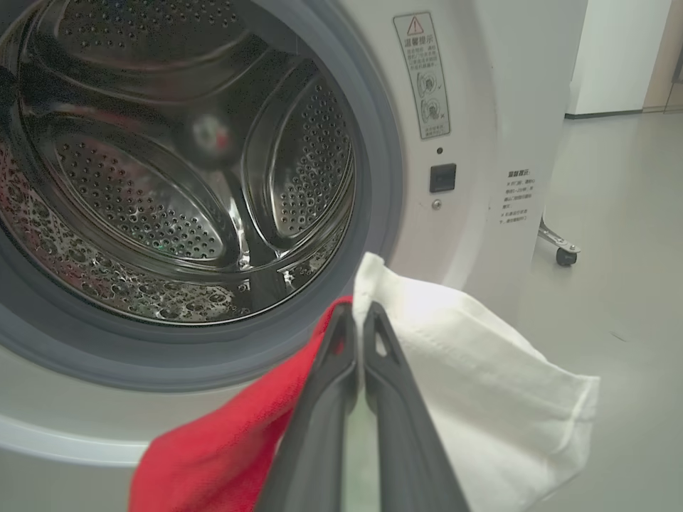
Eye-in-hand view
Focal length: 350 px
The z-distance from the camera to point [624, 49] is 254 centimetres.
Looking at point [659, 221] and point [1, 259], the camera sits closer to point [1, 259].
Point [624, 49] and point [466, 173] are 341 centimetres apart.
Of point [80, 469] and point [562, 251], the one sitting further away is point [562, 251].
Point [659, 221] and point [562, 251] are 55 centimetres apart.
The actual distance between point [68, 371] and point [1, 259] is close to 10 centimetres.
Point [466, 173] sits 28 centimetres from the camera.
